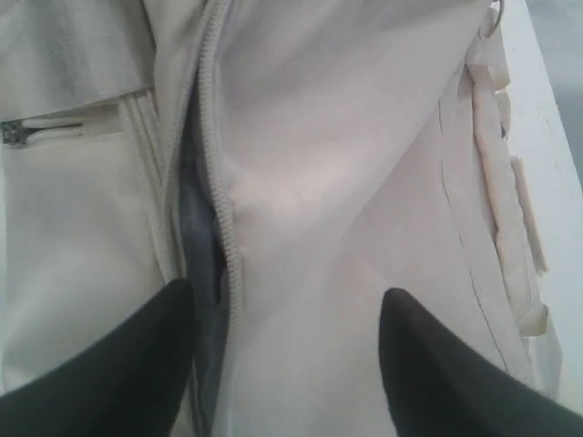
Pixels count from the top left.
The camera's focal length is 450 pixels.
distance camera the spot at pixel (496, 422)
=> 6.4 cm or so.
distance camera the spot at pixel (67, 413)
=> 6.1 cm or so.
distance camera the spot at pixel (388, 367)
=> 10.9 cm or so.
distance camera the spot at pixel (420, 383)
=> 9.0 cm or so.
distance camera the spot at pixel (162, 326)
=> 9.1 cm or so.
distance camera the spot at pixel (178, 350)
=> 10.0 cm or so.
